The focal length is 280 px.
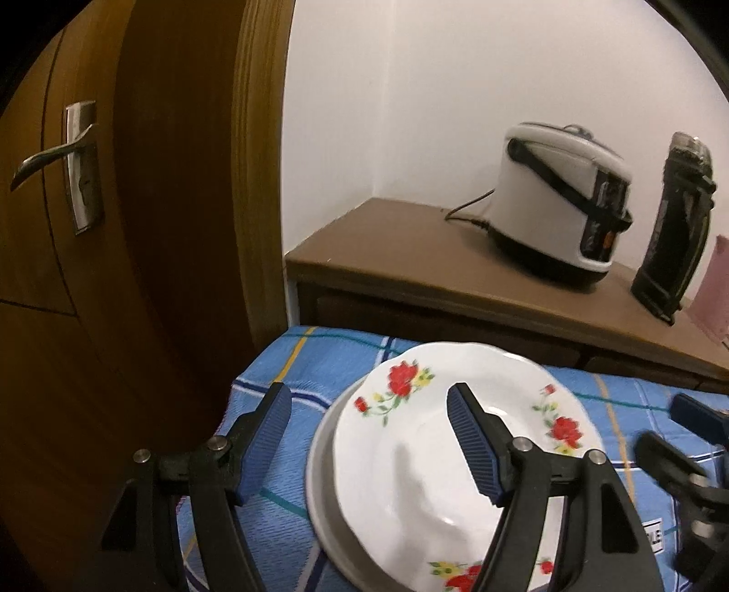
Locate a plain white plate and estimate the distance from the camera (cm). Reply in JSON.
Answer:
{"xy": [321, 482], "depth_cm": 13.6}

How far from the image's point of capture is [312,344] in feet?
0.84

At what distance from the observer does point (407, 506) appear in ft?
0.44

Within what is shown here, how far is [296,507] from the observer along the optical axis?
129 millimetres

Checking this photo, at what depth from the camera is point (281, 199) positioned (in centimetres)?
25.3

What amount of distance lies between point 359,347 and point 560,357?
0.24m

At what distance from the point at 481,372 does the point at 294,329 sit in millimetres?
195

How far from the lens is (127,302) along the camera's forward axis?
0.28 metres

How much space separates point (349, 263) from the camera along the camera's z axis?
29.2 cm

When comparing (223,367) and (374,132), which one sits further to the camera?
(374,132)

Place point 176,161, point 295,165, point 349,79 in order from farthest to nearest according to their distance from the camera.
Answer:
point 349,79 → point 295,165 → point 176,161

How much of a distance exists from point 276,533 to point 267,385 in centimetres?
12.4

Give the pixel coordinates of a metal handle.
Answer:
(53, 154)

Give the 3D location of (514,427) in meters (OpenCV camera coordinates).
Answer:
(0.113, 0.086, 0.181)

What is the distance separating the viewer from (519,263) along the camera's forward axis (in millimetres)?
348

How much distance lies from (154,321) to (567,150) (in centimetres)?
57.6

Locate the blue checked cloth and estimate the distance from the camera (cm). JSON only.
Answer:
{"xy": [292, 364], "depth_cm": 23.6}

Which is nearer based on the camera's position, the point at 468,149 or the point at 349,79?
the point at 349,79

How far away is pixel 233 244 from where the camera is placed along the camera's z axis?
0.21 metres

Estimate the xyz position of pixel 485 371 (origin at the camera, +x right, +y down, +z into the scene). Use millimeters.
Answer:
(92, 44, 201)
